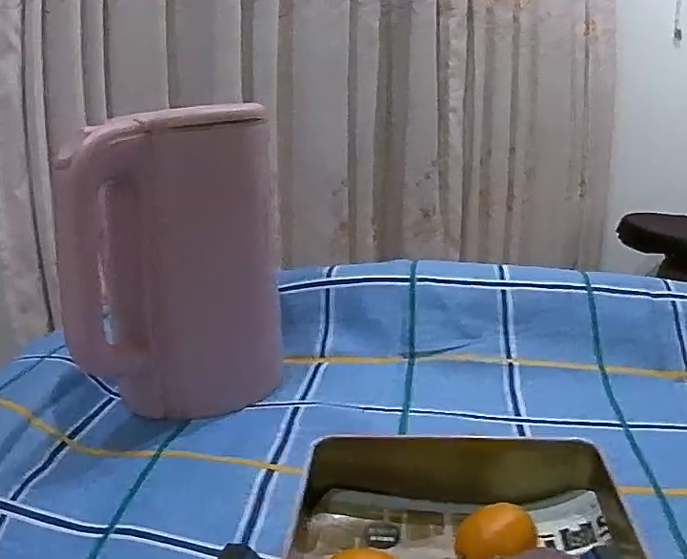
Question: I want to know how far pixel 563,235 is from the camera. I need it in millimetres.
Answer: ~2291 millimetres.

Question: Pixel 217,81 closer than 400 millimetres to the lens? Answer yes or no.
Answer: No.

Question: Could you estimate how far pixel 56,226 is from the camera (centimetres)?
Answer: ~32.5 centimetres.

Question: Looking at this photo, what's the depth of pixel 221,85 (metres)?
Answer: ~1.069 metres.

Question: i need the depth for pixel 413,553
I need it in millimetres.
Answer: ~264 millimetres.

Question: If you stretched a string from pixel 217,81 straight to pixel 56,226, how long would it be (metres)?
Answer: ~0.820 metres.

